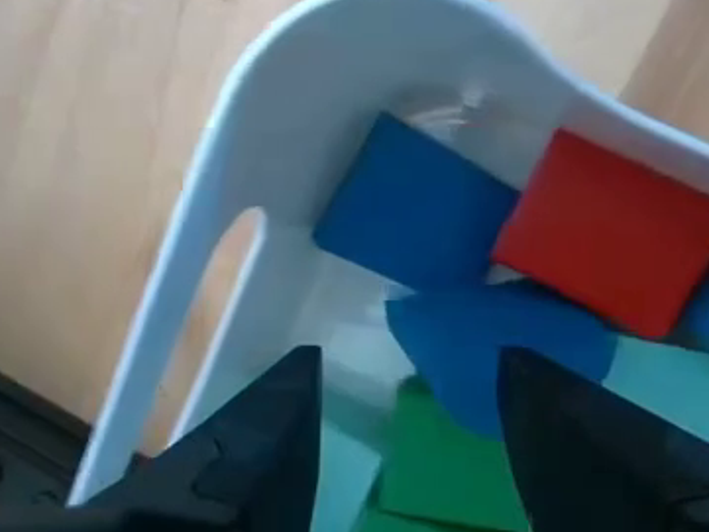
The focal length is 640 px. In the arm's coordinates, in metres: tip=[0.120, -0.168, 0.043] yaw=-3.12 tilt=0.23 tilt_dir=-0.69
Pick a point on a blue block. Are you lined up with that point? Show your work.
Blue block: pixel (421, 209)
Going straight down, the gripper lands at: (415, 328)
Offset right in the picture ~ 0.001 m
Offset up in the picture ~ 0.026 m
Picture right, in the arm's axes = (cos(yaw), sin(yaw)) = (cos(-3.12), sin(-3.12)) = (-1.000, -0.022)
Picture up, in the arm's axes = (-sin(yaw), cos(yaw)) = (0.022, -1.000)
Move = offset right * picture right + offset up * picture up = 0.001 * (-1.000, -0.022) + 0.026 * (0.022, -1.000) = (0.000, -0.026) m
Goal = tip + move = (0.120, -0.168) + (0.000, -0.026) = (0.120, -0.194) m
Length of the move = sqrt(0.000**2 + (-0.026)**2) = 0.026 m
Lined up (within 0.02 m)? 0.026 >= 0.02, so no
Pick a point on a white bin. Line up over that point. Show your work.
White bin: pixel (385, 38)
Going straight down, the gripper lands at: (415, 328)
Offset right in the picture ~ -0.003 m
Offset up in the picture ~ 0.056 m
Picture right, in the arm's axes = (cos(yaw), sin(yaw)) = (cos(-3.12), sin(-3.12)) = (-1.000, -0.022)
Picture up, in the arm's axes = (-sin(yaw), cos(yaw)) = (0.022, -1.000)
Move = offset right * picture right + offset up * picture up = -0.003 * (-1.000, -0.022) + 0.056 * (0.022, -1.000) = (0.004, -0.056) m
Goal = tip + move = (0.120, -0.168) + (0.004, -0.056) = (0.124, -0.224) m
Length of the move = sqrt(0.004**2 + (-0.056)**2) = 0.056 m
Lined up before moving (within 0.02 m)? 0.056 >= 0.02, so no
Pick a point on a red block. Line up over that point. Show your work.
Red block: pixel (611, 232)
Going straight down, the gripper lands at: (415, 328)
Offset right in the picture ~ 0.038 m
Offset up in the picture ~ 0.023 m
Picture right, in the arm's axes = (cos(yaw), sin(yaw)) = (cos(-3.12), sin(-3.12)) = (-1.000, -0.022)
Picture up, in the arm's axes = (-sin(yaw), cos(yaw)) = (0.022, -1.000)
Move = offset right * picture right + offset up * picture up = 0.038 * (-1.000, -0.022) + 0.023 * (0.022, -1.000) = (-0.037, -0.024) m
Goal = tip + move = (0.120, -0.168) + (-0.037, -0.024) = (0.083, -0.192) m
Length of the move = sqrt((-0.037)**2 + (-0.024)**2) = 0.044 m
Lined up before moving (within 0.02 m)? 0.044 >= 0.02, so no
